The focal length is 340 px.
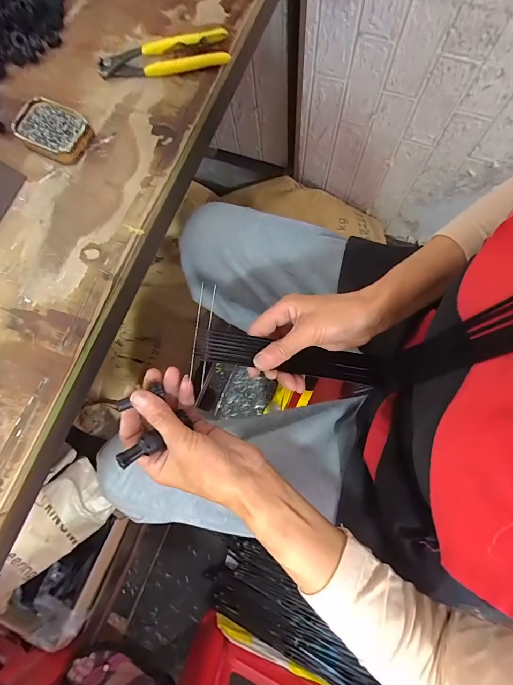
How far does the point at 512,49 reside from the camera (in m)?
0.568

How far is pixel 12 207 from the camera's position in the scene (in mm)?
403

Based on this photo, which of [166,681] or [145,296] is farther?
[145,296]

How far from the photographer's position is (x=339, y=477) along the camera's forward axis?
1.353ft

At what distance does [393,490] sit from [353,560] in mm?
132

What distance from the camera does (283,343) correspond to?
0.318m

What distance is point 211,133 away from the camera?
97.5 centimetres

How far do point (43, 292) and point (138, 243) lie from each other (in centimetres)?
11.8

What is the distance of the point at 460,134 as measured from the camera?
72.5cm

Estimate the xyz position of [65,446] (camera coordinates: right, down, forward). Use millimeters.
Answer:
(-391, 212, 695)

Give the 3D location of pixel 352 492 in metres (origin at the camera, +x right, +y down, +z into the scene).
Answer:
(0.112, 0.176, 0.398)

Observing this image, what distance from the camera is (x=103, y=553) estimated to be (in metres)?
0.855

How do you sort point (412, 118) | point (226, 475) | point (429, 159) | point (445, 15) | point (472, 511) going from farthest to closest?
point (429, 159), point (412, 118), point (445, 15), point (226, 475), point (472, 511)

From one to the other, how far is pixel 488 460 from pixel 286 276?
1.056 feet

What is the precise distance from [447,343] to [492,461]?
0.351 feet

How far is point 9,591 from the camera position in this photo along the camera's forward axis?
2.266 feet

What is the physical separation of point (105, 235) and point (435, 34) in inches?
25.34

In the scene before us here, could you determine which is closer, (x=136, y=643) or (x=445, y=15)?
(x=445, y=15)

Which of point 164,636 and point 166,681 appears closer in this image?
point 166,681

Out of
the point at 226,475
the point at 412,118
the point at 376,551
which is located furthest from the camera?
the point at 412,118

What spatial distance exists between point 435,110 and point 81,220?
2.384ft

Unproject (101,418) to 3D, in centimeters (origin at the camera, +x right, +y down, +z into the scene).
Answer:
(-46.5, 22.9, 102.1)

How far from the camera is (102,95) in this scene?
42.9 centimetres
